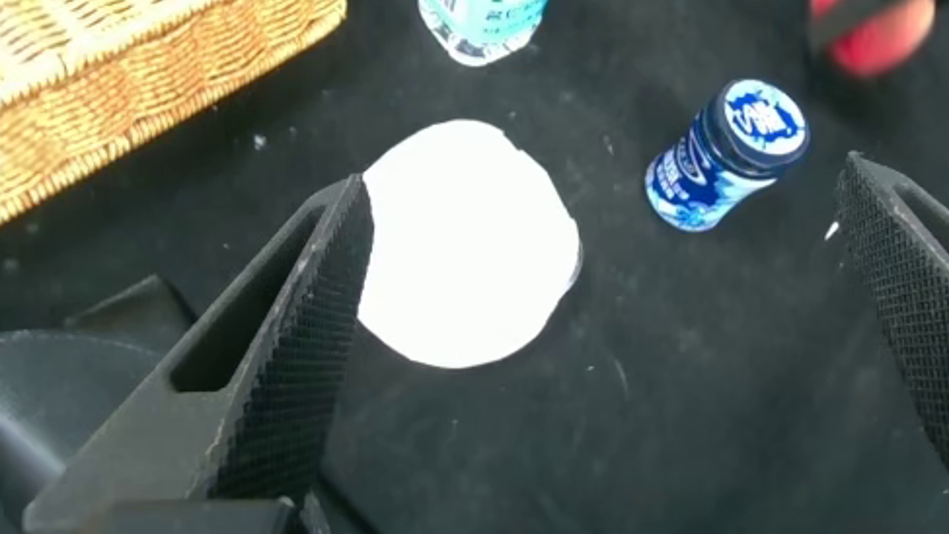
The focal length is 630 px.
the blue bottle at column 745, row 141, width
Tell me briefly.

Roughly 4.3 centimeters.

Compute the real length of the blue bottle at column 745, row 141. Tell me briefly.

Probably 8.7 centimeters.

